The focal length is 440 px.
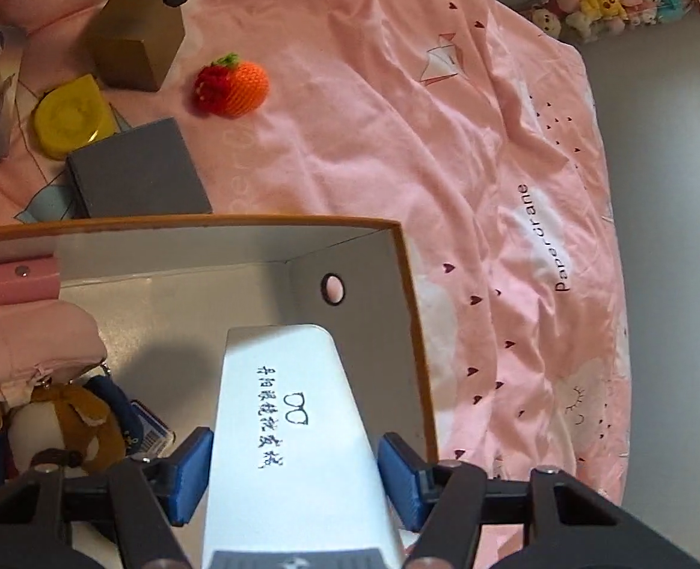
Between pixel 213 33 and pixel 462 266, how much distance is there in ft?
1.06

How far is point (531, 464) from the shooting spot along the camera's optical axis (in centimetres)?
57.7

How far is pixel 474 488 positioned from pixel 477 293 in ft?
1.30

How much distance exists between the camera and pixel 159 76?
0.27 m

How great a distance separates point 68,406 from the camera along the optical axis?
7.06 inches

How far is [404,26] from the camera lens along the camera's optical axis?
47.8 centimetres

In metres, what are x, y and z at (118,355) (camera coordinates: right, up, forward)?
(-0.143, -0.042, 0.251)

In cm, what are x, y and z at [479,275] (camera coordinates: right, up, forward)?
(13.7, 1.1, 46.5)

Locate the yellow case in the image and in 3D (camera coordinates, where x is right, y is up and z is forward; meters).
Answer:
[68,115], at (-0.175, 0.115, 0.234)

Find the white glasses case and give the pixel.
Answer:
(291, 427)

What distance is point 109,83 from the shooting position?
262 mm

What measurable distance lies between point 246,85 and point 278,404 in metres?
0.24

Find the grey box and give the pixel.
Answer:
(138,169)

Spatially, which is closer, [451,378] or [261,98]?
[261,98]

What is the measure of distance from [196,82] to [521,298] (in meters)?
0.47

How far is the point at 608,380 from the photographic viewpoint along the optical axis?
768 millimetres

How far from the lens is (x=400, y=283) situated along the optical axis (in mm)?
281

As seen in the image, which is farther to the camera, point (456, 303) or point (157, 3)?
point (456, 303)

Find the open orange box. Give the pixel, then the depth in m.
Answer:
(402,313), 0.283 m

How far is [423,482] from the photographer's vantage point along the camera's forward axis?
0.309ft

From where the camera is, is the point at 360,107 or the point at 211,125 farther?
the point at 360,107
